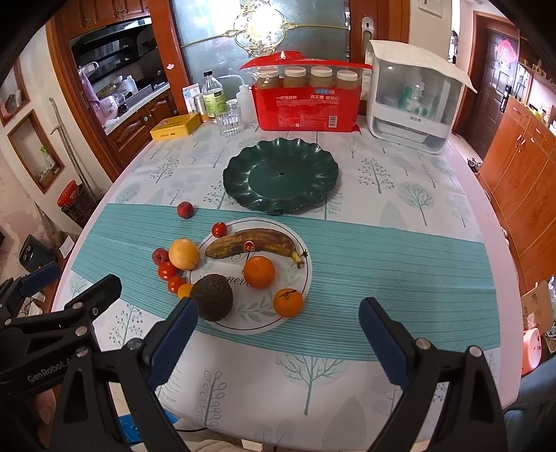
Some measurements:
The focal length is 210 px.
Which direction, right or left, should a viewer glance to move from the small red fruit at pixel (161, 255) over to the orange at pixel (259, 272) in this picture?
Right.

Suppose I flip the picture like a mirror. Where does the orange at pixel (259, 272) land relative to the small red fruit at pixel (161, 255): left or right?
Left.

